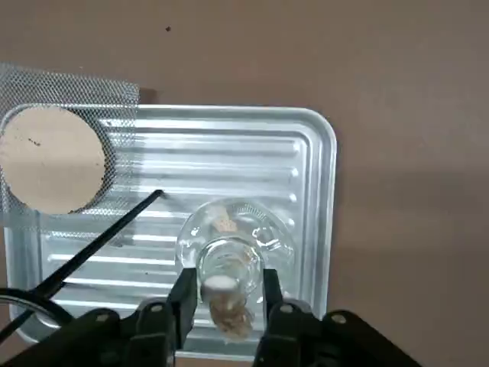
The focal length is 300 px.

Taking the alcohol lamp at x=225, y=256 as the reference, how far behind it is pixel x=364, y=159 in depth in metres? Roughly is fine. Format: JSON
{"estimate_m": 0.06}

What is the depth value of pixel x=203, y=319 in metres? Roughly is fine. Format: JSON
{"estimate_m": 0.25}

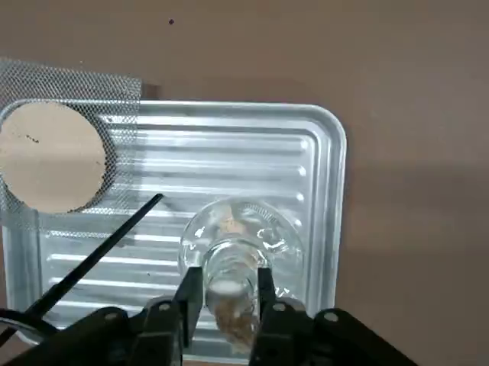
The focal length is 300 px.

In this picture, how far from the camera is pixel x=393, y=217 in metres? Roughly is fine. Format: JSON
{"estimate_m": 0.22}

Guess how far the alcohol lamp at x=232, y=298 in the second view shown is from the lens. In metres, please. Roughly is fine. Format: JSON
{"estimate_m": 0.13}

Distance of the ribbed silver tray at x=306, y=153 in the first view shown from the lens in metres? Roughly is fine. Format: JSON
{"estimate_m": 0.22}

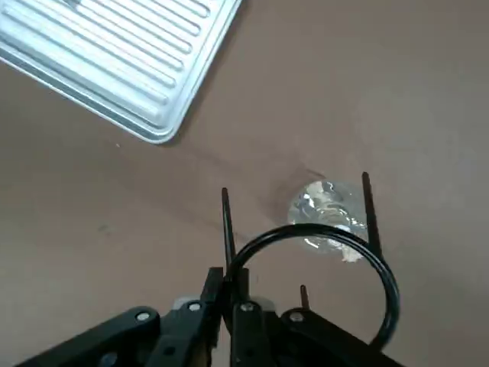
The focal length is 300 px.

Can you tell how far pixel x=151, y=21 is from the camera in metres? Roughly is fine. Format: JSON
{"estimate_m": 0.31}

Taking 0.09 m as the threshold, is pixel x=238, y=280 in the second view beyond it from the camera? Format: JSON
{"estimate": true}

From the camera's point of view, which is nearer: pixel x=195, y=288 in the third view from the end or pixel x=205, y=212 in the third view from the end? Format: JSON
{"estimate": "pixel x=195, y=288 in the third view from the end"}

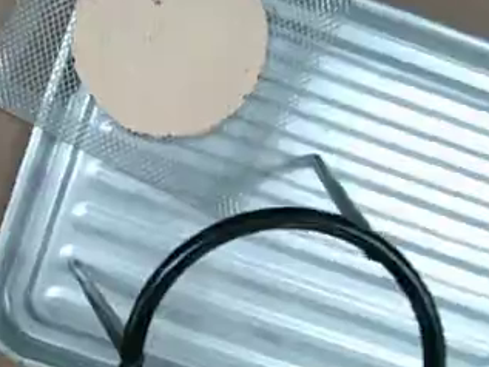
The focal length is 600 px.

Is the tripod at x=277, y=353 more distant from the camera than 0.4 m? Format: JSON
{"estimate": false}

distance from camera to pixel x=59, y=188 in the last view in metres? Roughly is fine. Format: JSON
{"estimate_m": 0.26}

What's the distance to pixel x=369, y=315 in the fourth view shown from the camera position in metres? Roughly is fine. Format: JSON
{"estimate_m": 0.28}

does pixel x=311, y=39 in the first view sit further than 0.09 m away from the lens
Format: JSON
{"estimate": true}

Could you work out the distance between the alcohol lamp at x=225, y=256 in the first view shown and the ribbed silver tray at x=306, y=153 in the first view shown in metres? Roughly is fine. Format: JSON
{"estimate_m": 0.11}

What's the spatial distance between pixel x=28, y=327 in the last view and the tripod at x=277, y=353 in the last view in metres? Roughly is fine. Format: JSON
{"estimate_m": 0.11}

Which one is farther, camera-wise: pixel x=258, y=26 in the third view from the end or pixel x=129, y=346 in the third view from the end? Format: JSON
{"estimate": "pixel x=258, y=26 in the third view from the end"}

